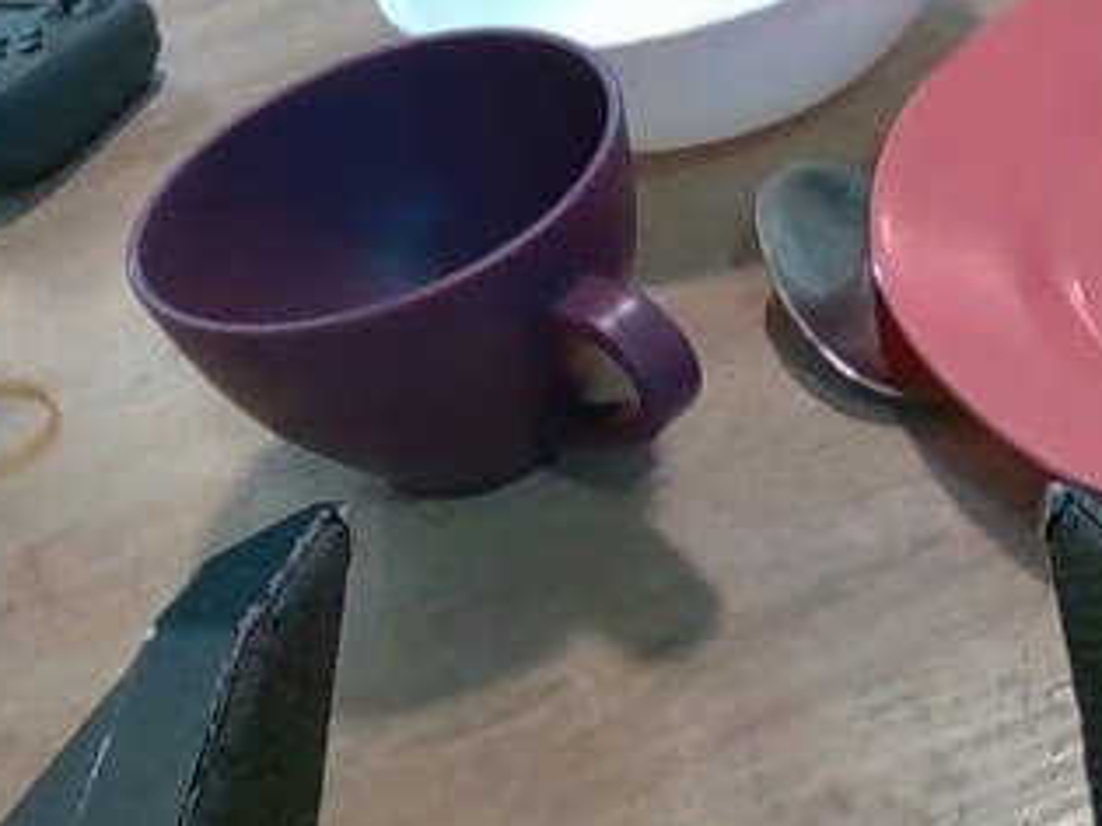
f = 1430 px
(1) Does the purple cup fit in 0.053 m of space side to side?
Solution: Nope
(2) depth of the purple cup
Solution: 0.314 m
